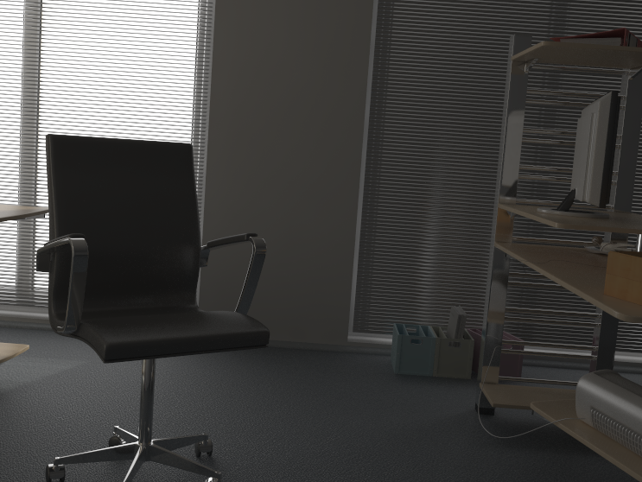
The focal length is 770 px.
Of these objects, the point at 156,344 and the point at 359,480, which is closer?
the point at 156,344

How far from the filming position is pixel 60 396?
3.07 metres

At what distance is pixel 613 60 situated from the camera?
112 inches

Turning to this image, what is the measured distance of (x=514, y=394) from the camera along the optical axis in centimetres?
308

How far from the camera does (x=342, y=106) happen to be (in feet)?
12.9

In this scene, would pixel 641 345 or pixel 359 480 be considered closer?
pixel 359 480

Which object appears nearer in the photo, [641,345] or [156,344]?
[156,344]

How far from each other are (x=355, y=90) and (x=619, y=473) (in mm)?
2175

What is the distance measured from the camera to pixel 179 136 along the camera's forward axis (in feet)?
13.2

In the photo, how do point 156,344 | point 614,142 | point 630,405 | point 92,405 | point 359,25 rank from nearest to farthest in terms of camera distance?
point 156,344 → point 630,405 → point 614,142 → point 92,405 → point 359,25

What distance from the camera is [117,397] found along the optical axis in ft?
10.2

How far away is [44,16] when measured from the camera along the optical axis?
4.06 meters

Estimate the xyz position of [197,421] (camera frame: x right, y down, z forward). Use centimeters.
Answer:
(-47, 68, 292)

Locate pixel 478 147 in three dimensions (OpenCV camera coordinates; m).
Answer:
(0.82, -0.49, 4.02)

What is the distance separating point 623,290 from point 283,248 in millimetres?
2268

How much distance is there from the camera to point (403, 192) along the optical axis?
4046mm

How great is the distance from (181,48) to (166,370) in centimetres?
165

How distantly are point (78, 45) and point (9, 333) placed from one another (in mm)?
1533

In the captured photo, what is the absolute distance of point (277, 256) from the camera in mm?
4020

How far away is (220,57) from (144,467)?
86.4 inches

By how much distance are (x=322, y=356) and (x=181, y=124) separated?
1.45 m

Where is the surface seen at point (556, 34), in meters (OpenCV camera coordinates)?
(1.21, -1.06, 3.94)

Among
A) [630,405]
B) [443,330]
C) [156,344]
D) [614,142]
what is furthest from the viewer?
[443,330]
